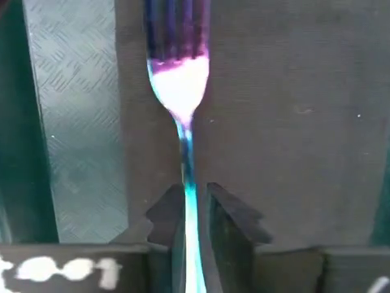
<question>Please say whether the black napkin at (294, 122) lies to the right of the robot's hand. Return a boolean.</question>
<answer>true</answer>
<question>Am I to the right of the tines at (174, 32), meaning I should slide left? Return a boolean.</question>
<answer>true</answer>
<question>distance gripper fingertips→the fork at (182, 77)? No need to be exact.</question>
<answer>about 5 centimetres</answer>
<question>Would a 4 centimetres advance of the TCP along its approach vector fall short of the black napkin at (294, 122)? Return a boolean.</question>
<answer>false</answer>
